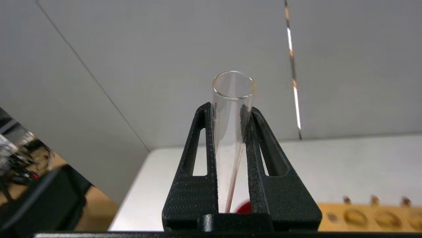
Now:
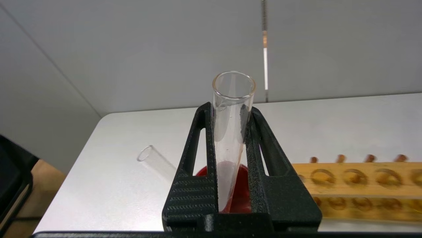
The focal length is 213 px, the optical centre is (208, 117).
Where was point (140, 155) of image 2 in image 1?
hidden
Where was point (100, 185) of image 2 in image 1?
[150, 214]
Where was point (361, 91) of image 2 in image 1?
[397, 129]
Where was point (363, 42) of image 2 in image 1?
[391, 86]
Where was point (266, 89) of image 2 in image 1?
[299, 127]
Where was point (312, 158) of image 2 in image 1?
[345, 199]
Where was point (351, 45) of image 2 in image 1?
[379, 89]
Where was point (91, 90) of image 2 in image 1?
[144, 129]
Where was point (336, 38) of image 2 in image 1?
[363, 83]
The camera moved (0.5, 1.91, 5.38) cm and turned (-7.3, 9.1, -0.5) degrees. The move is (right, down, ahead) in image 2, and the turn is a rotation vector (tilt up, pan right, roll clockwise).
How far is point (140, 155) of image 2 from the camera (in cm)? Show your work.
Match in image 1: hidden, so can't triangulate
Estimated depth ~ 41.2 cm
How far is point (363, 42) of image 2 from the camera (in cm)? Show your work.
Match in image 1: (391, 86)
Lens distortion: small
Corrected for the turn = (391, 86) rotated by (7.3, -9.1, 0.5) degrees = (343, 64)
Parallax in y = 64 - 42 = 22 px
Pixels from centre = 64 - 117 = -53 px
Depth = (focal length * move down - pixels from centre * move ahead) / parallax = (213 * 1.91 - (-53) * 5.38) / 22 = (406.83 - (-285.14)) / 22 = 691.97 / 22 = 31.5 cm
